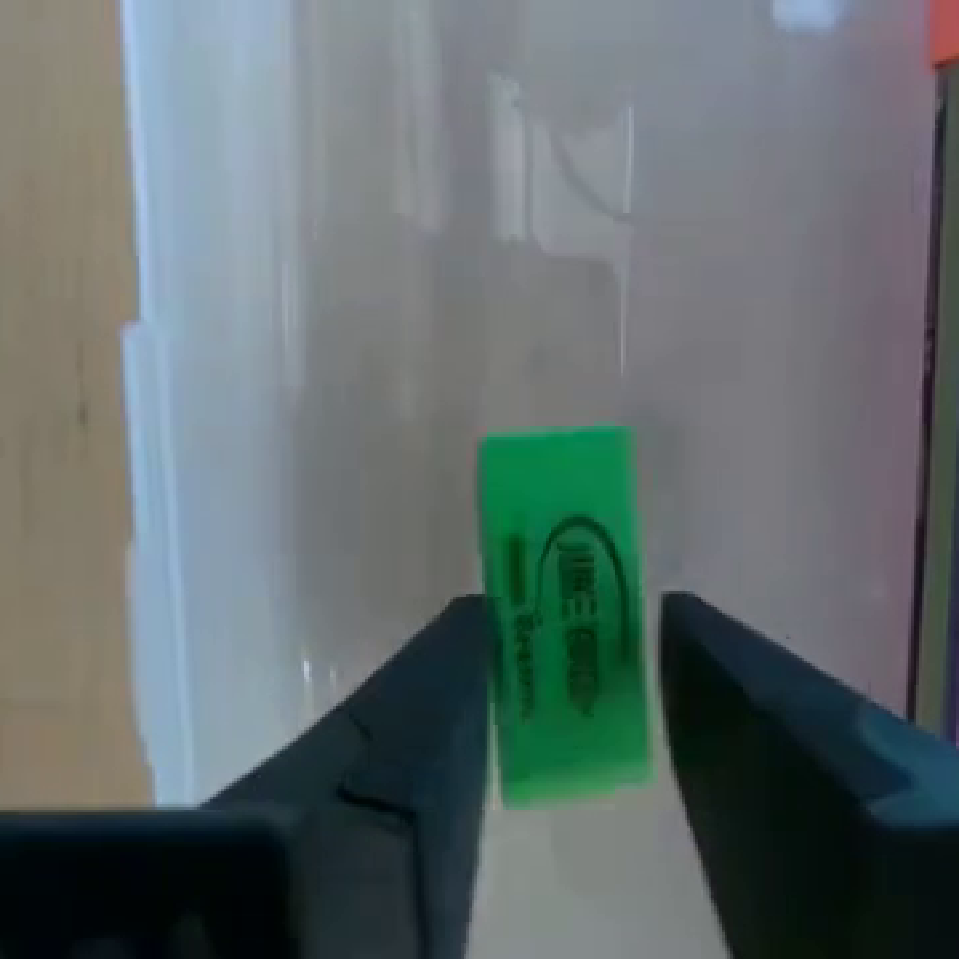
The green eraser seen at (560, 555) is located 1.1 cm from the end effector's fingertips.
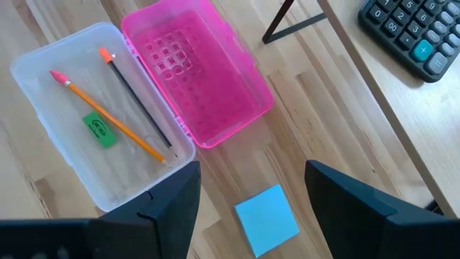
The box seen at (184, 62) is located 28.8 cm from the end effector's fingertips.
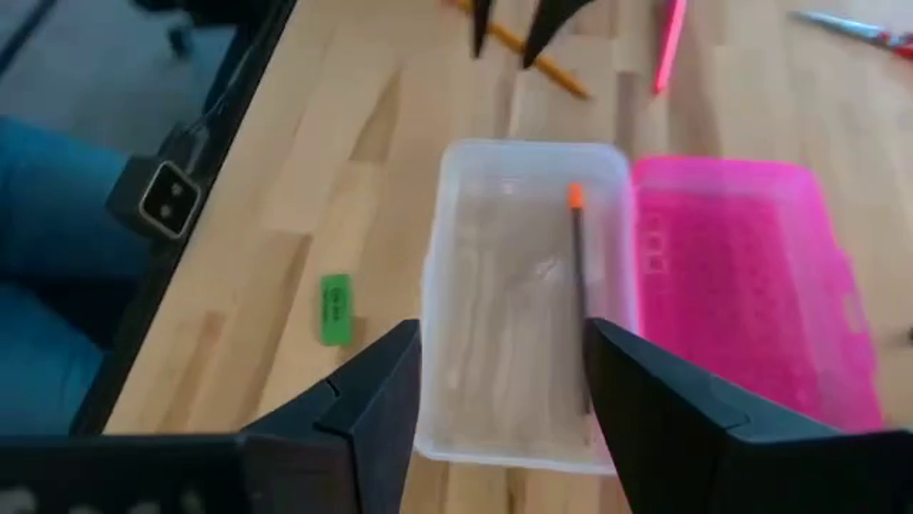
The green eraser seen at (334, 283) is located 24.7 cm from the end effector's fingertips.
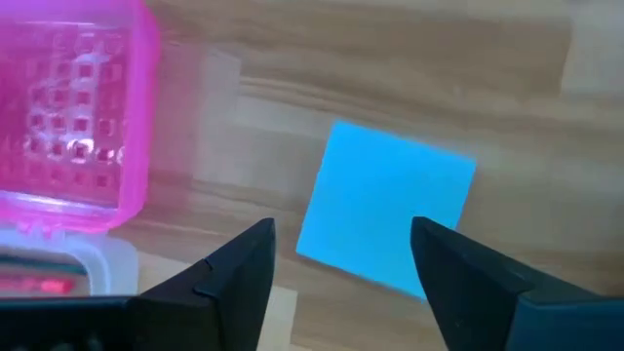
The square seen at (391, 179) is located 6.8 cm from the end effector's fingertips.
